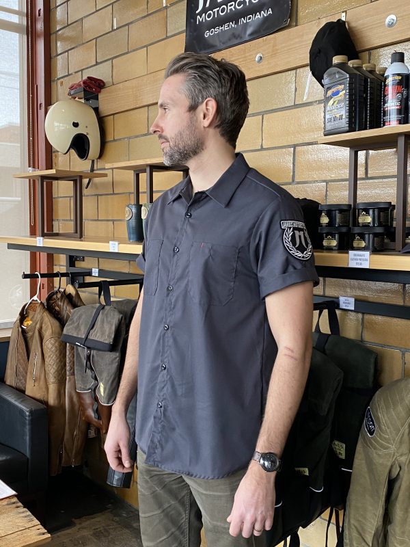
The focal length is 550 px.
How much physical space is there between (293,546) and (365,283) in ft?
2.68

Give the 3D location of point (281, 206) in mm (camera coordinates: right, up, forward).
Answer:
(176, 154, 1267)

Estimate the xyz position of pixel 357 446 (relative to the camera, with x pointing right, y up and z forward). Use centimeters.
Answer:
(41, -47, 148)

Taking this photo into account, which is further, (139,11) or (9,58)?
(9,58)

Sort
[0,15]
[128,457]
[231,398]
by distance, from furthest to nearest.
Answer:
1. [0,15]
2. [128,457]
3. [231,398]

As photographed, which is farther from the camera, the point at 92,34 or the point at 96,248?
the point at 92,34

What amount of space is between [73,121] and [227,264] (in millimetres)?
1775

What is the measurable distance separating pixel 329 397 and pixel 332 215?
1.66 feet

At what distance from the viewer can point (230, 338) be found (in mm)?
1279

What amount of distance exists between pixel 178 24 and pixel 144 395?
172cm

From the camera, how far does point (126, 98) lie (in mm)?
2682

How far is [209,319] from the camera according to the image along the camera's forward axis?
1283 millimetres

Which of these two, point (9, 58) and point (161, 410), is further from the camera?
point (9, 58)

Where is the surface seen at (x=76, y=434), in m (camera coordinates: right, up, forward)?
(-0.63, -0.78, 2.65)

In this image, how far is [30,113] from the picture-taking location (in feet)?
11.2

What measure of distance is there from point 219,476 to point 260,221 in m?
0.60

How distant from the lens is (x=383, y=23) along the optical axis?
1672mm

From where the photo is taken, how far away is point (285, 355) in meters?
1.21

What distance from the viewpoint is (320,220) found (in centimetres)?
158

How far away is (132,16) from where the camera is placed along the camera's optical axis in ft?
8.70

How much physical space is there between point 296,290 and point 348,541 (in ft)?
2.34

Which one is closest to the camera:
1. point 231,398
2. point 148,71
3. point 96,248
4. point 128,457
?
point 231,398

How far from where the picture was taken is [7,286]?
346 centimetres
